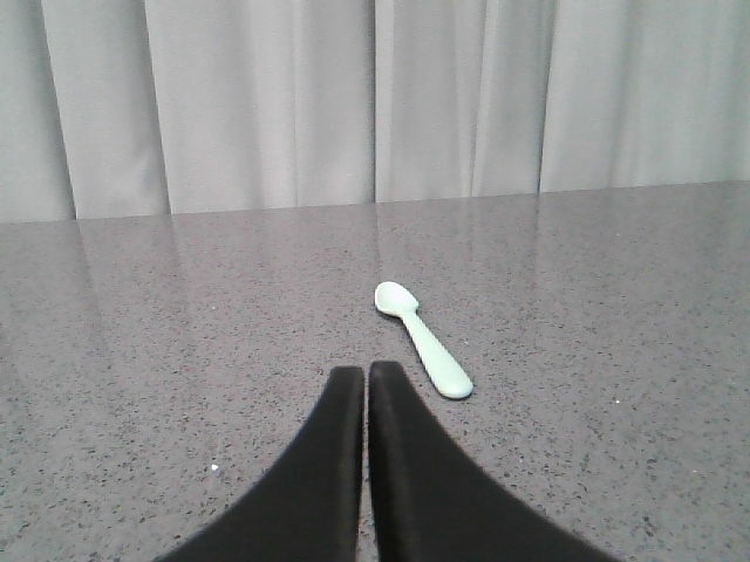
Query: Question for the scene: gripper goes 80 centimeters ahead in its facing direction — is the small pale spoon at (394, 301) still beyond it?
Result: No.
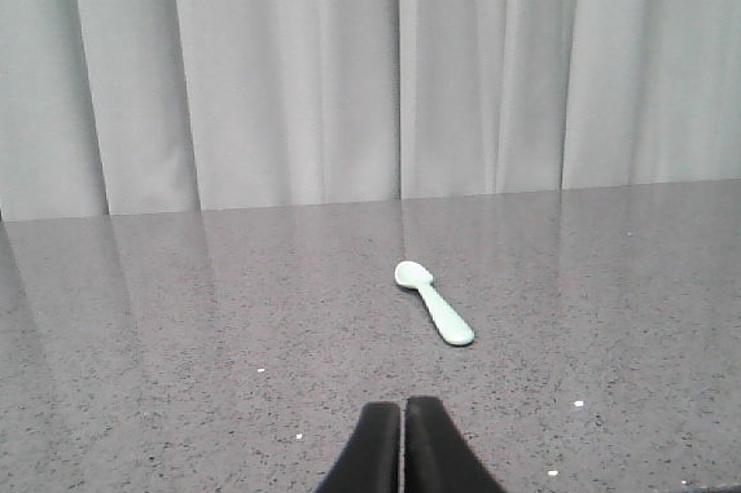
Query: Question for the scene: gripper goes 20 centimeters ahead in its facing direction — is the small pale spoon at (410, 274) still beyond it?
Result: Yes.
